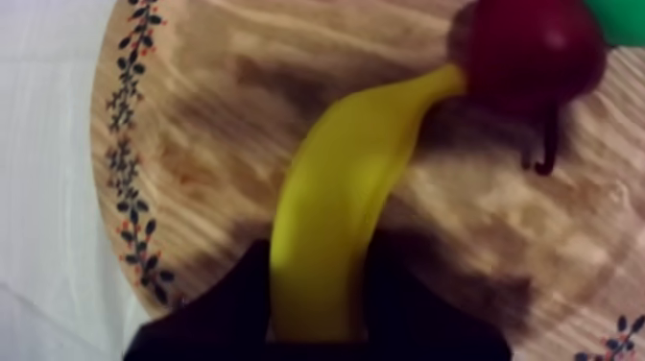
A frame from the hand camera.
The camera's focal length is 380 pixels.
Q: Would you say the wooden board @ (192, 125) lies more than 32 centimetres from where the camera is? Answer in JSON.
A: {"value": false}
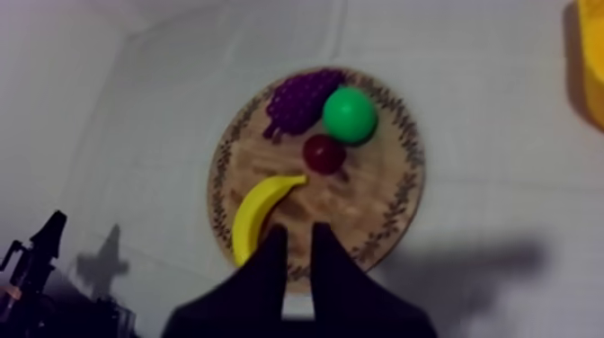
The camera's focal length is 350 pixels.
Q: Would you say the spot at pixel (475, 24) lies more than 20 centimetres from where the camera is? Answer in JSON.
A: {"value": true}
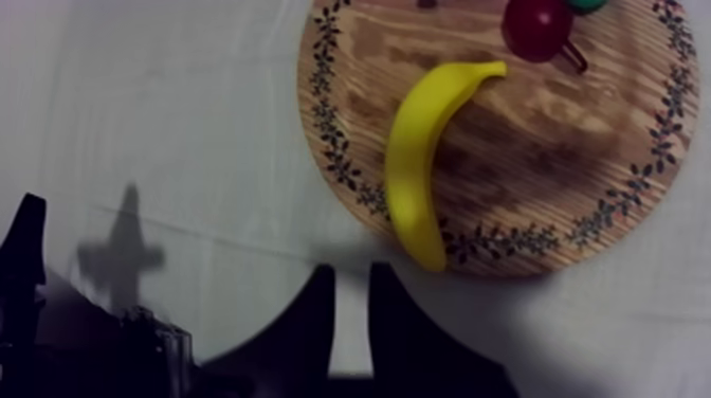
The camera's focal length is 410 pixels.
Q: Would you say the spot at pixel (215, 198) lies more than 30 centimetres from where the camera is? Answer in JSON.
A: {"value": true}
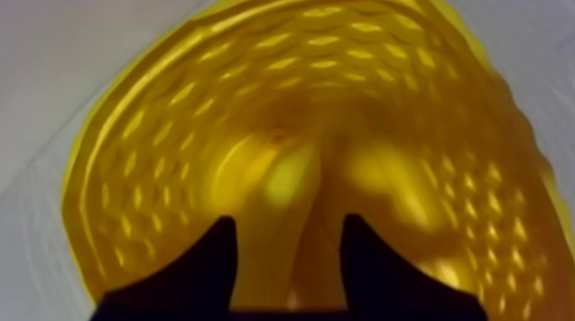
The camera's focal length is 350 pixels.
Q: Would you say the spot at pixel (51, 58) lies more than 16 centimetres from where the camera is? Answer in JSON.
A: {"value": true}
